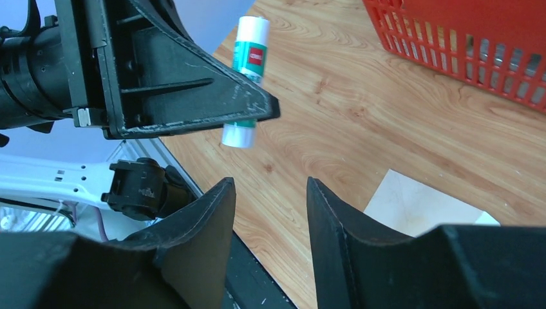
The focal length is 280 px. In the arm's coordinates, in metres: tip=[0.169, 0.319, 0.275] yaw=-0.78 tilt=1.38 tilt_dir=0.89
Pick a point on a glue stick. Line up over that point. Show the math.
Glue stick: pixel (253, 30)
Spot straight below the gripper: (361, 249)
Offset right in the image ≈ 0.015 m (measured parallel to the ground, though from here the point appears left of the landing spot)
Offset up in the image ≈ 0.076 m
Image right, in the arm's axes = (cos(yaw), sin(yaw)) = (cos(-0.78), sin(-0.78)) = (0.711, -0.703)
Image up, in the arm's axes = (-sin(yaw), cos(yaw)) = (0.703, 0.711)
Move = offset right * image right + offset up * image up = 0.015 * (0.711, -0.703) + 0.076 * (0.703, 0.711) = (0.064, 0.043) m
New position = tip + move = (0.169, 0.319) + (0.064, 0.043) = (0.233, 0.362) m
Distance to move = sqrt(0.064^2 + 0.043^2) = 0.077 m
Lined up already (within 0.02 m)? 0.077 >= 0.02, so no
